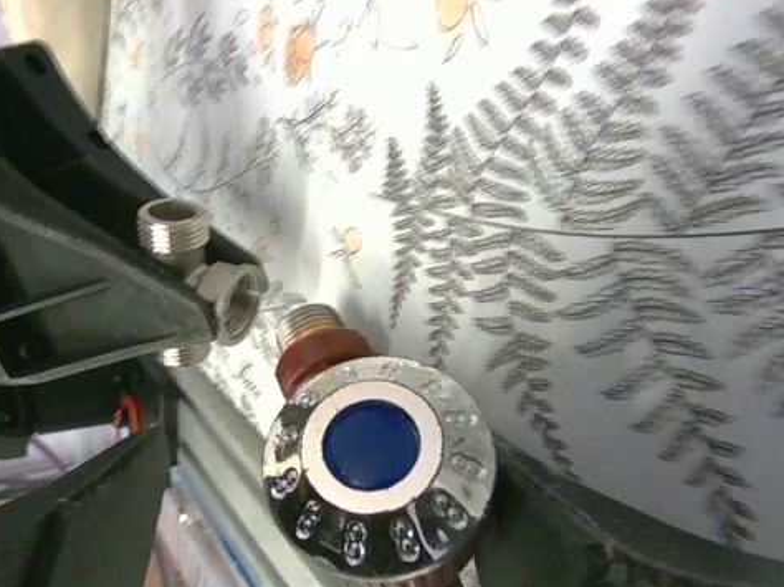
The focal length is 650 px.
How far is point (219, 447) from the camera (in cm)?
31.2
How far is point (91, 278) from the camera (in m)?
0.195
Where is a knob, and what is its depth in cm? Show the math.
Position in the image: (381, 458)
Edges: (272, 515), (487, 511)
Size in the image = sqrt((487 - 272)**2 + (515 - 511)**2) = 215 px
True size ~ 3.8 cm
Depth = focal length * true size / size in the image = 650 * 3.8 / 215 = 11.5 cm
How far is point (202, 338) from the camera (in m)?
0.190
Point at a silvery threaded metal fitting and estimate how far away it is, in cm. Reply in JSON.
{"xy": [171, 224], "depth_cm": 18.6}
